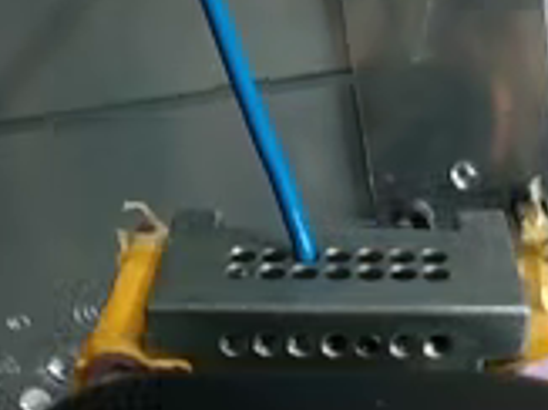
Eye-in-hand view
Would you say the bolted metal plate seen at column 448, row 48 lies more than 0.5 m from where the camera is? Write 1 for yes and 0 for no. 0
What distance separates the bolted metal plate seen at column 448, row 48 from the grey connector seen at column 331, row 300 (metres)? 0.155 m.
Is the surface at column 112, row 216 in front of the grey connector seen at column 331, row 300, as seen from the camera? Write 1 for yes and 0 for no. 0
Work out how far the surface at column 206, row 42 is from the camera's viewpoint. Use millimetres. 267 mm.
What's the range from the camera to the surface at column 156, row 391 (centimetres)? 8.5 cm.
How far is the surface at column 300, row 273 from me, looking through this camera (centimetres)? 11.6 cm.
